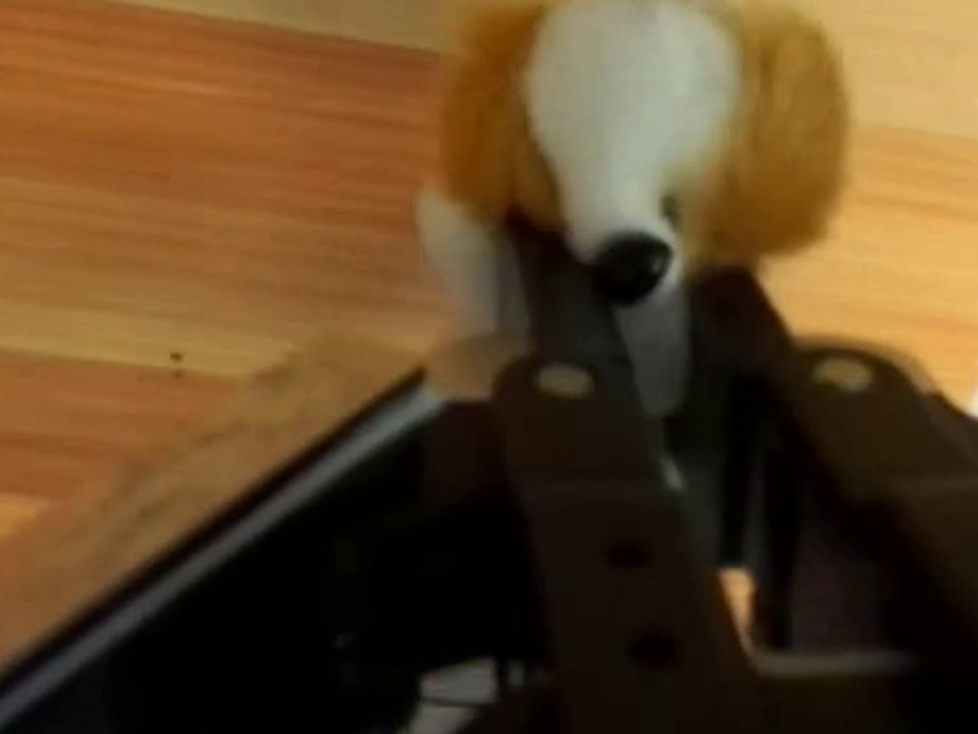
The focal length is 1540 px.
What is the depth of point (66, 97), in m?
0.222
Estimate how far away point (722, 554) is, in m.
0.139
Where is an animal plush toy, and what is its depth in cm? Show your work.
Location: (636, 104)
Endpoints: (438, 147), (824, 230)
Size in the image = √((824 - 438)² + (230 - 147)²) = 395 px
Actual size ≈ 4.3 cm
Distance = focal length · actual size / size in the image = 1540 · 4.3 / 395 = 16.8 cm
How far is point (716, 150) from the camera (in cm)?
16.2
